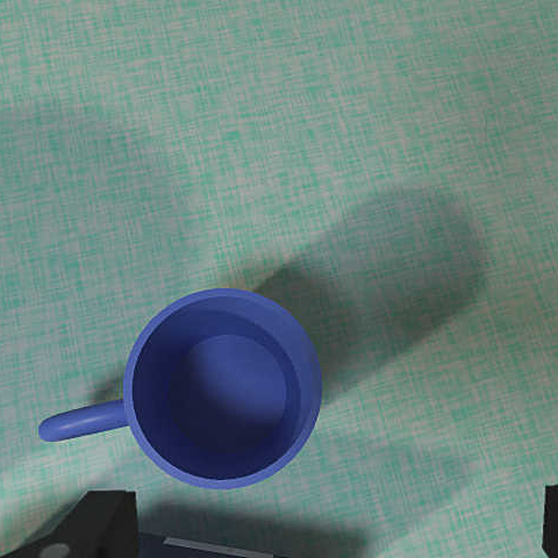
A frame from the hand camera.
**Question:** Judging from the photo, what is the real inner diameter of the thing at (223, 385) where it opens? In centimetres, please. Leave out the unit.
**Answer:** 7.0

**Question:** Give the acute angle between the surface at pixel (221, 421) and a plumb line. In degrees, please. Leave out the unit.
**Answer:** 90

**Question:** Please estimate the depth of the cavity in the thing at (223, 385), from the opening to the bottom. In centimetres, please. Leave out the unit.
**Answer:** 7.2

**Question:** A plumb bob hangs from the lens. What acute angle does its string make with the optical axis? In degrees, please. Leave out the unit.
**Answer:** 14

